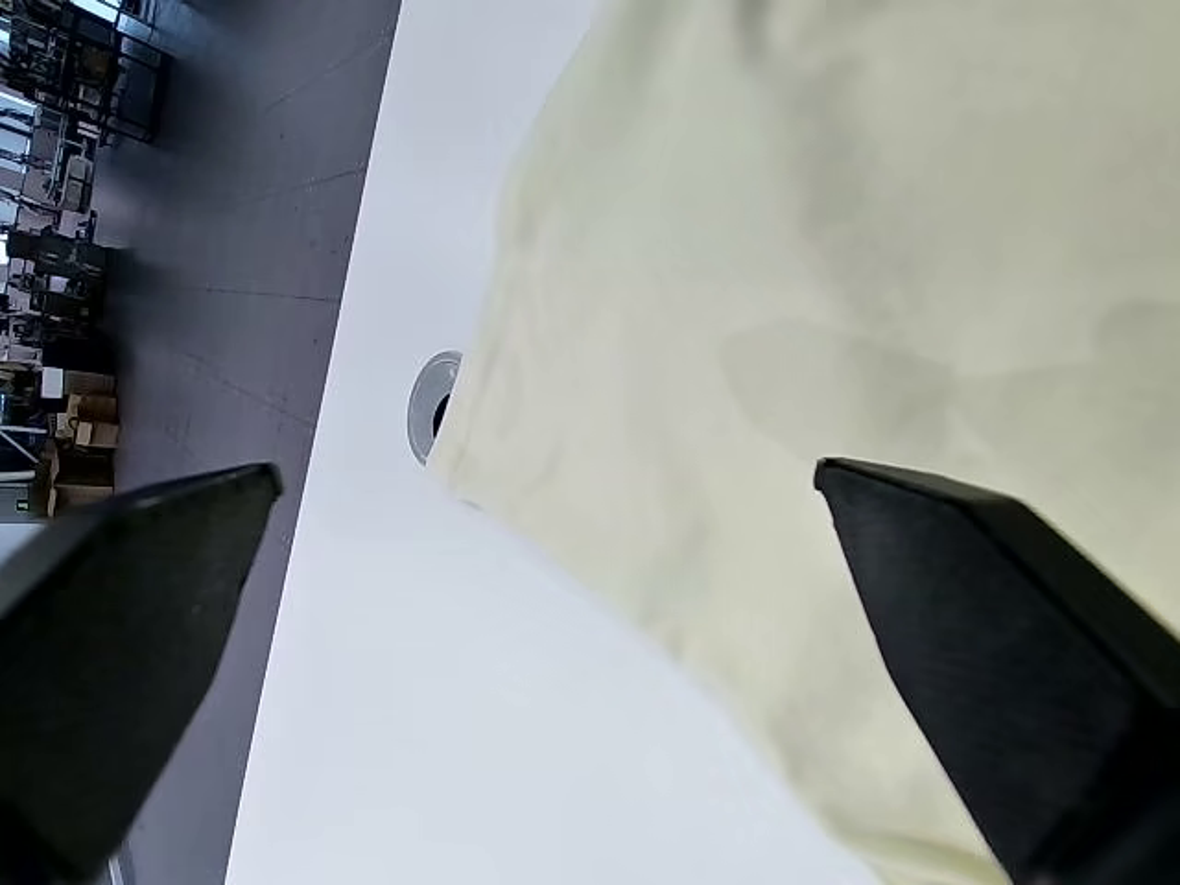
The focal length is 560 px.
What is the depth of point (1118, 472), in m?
0.11
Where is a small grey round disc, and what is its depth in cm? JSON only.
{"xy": [436, 378], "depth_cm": 31.2}
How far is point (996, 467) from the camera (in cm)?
12.8
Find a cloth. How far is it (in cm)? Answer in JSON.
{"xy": [814, 229], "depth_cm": 16.6}
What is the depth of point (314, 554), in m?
0.40
